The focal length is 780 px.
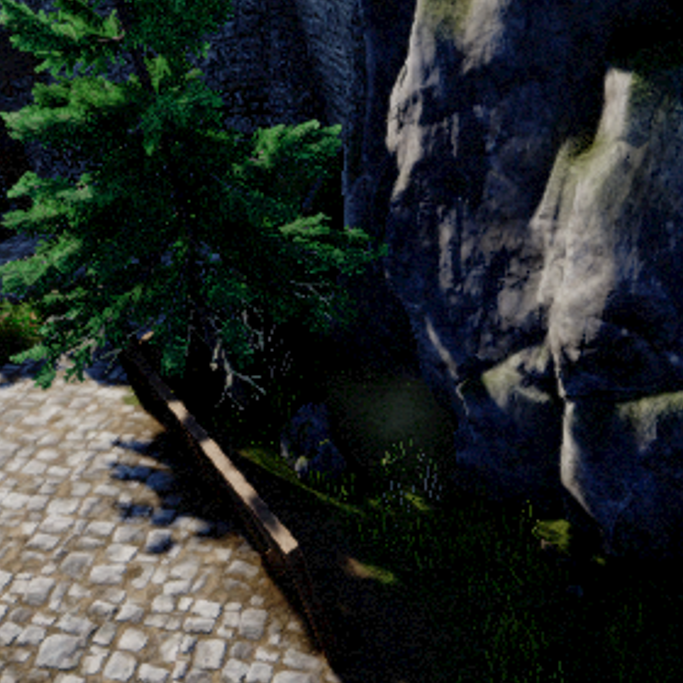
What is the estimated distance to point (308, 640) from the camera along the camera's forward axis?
960 centimetres

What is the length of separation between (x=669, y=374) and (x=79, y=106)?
9.32 m

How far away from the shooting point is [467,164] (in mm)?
11599

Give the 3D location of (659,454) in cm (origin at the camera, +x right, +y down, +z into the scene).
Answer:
(414, 142, 1009)

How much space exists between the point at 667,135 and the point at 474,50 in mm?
3320

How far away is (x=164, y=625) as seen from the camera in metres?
9.88

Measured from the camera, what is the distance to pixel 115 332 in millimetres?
11955

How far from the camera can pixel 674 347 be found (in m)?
9.69

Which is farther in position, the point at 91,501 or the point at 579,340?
the point at 91,501

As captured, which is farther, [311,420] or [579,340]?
[311,420]

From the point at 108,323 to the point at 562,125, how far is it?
7.25m

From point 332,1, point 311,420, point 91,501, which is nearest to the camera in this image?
point 91,501

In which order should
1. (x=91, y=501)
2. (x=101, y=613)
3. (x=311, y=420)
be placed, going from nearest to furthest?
(x=101, y=613) → (x=91, y=501) → (x=311, y=420)

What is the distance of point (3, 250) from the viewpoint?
27.0 meters

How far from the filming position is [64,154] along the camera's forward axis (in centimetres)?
2711

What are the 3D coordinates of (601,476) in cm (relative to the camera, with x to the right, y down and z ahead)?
(356, 179, 1070)

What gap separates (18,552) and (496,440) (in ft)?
22.5

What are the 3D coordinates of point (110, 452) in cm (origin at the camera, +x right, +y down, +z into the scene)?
(-353, 164, 1255)

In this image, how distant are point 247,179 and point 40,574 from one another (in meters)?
6.00

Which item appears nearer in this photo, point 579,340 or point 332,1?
point 579,340

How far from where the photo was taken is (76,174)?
27.5 m

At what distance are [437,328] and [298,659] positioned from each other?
5.40 m

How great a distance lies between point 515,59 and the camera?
10.8m
